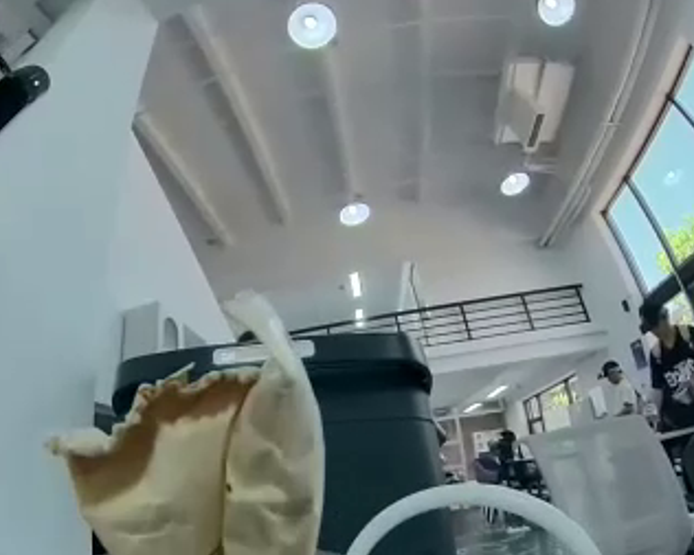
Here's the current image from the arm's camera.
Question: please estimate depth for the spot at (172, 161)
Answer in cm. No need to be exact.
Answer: Approx. 437 centimetres.

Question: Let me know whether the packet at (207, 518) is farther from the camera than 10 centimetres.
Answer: No.

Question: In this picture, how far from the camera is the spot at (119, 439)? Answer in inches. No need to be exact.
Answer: Approx. 2 inches.

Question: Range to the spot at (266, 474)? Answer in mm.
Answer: Approx. 61 millimetres.

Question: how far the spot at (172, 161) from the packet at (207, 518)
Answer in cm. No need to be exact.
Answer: Approx. 522 centimetres.

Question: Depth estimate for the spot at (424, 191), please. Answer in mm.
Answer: Approx. 5919 millimetres.

